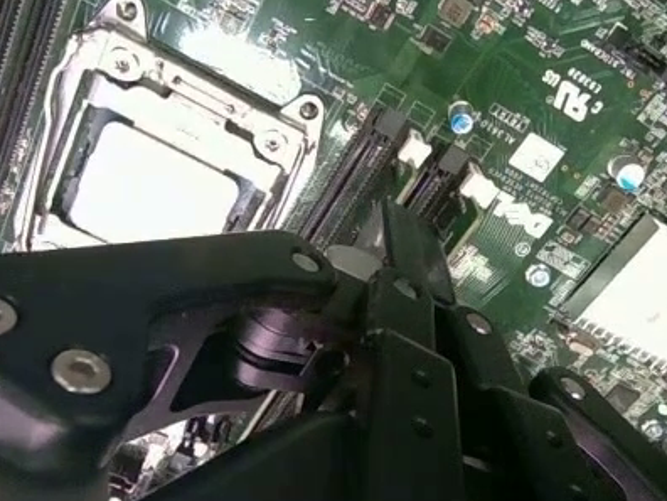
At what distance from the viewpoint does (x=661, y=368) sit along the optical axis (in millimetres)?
238

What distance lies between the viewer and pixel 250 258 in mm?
111

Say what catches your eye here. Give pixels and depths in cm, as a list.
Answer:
- silver heatsink (652, 292): 21.3 cm
- socket (165, 167): 20.0 cm

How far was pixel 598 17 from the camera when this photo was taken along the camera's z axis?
0.595 ft

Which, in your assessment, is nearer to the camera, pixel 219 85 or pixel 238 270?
pixel 238 270

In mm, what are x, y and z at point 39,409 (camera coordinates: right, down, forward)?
(-29, 16, 67)

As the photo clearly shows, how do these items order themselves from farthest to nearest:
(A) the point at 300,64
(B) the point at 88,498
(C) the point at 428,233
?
(A) the point at 300,64 → (C) the point at 428,233 → (B) the point at 88,498

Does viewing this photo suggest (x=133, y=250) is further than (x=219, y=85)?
No

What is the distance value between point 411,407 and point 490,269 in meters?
0.140

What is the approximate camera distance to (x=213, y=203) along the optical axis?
205mm

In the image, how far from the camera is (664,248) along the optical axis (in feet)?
0.675

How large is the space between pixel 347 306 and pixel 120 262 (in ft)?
0.149

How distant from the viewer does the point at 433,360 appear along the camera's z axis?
0.340 feet

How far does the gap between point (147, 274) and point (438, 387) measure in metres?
0.045

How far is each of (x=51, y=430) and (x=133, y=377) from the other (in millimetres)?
11

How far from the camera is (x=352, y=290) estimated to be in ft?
0.424

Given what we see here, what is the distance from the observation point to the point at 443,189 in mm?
198

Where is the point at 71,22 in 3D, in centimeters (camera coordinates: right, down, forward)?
(-7.2, -6.2, 18.7)
